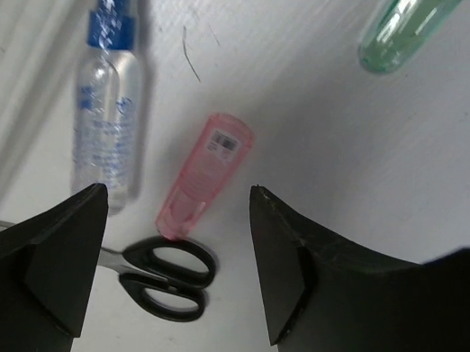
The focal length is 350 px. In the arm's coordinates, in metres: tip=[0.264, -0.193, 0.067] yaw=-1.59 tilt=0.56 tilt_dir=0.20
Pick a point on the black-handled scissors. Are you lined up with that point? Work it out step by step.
Black-handled scissors: at (143, 271)
Going straight down, the gripper lands at: (192, 155)
Error right in the picture: about -0.033 m
Error up in the picture: about -0.087 m
Picture right, in the arm's axes = (cos(yaw), sin(yaw)) = (cos(-1.59), sin(-1.59)) = (-0.019, -1.000)
Picture up, in the arm's axes = (-sin(yaw), cos(yaw)) = (1.000, -0.019)
Move = error right * picture right + error up * picture up = -0.033 * (-0.019, -1.000) + (-0.087) * (1.000, -0.019) = (-0.086, 0.035) m
Target = tip + move = (0.264, -0.193) + (-0.086, 0.035) = (0.178, -0.158) m
Distance to move = sqrt((-0.086)^2 + 0.035^2) = 0.093 m
Lined up (within 0.02 m)? 0.093 >= 0.02, so no
